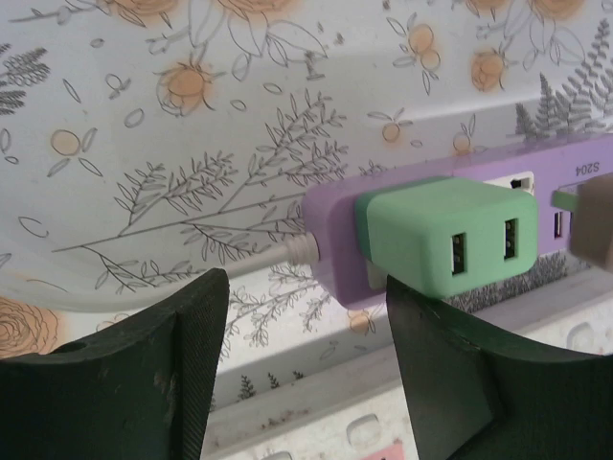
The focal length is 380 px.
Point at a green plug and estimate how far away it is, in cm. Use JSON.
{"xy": [445, 249], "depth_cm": 10.2}
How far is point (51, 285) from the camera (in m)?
0.146
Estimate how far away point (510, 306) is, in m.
0.205
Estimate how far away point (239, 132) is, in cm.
15.3
